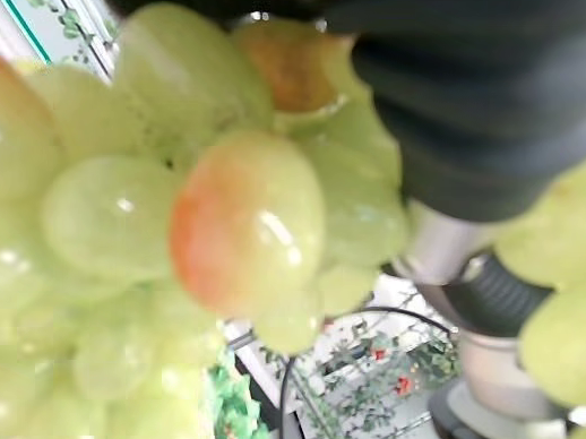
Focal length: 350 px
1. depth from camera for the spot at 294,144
69 millimetres.
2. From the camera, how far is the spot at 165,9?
66 millimetres.
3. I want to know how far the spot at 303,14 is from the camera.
75 millimetres.
